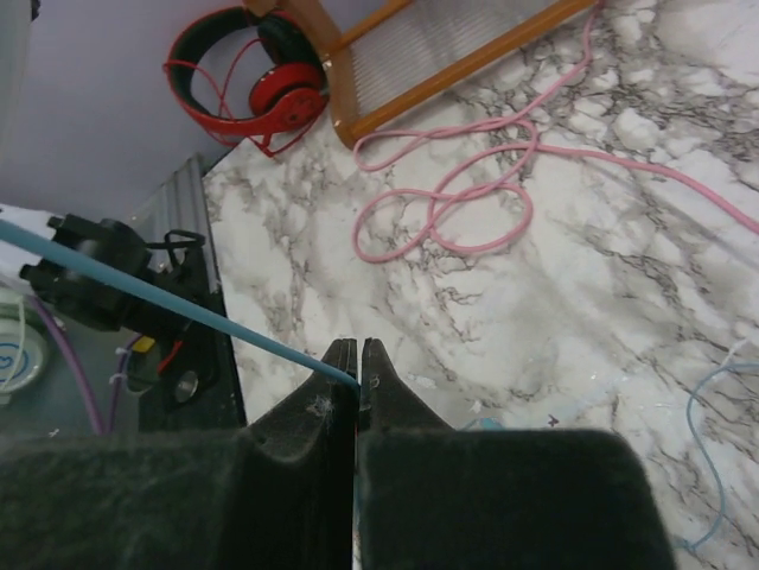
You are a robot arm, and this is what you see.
What's the approach distance from the fingertips to the cat-ear headphones?
a. 12 centimetres
b. 22 centimetres
c. 39 centimetres
d. 7 centimetres
Answer: c
Before grasping the cat-ear headphones, does the gripper need to go left?
a. Yes
b. No
Answer: a
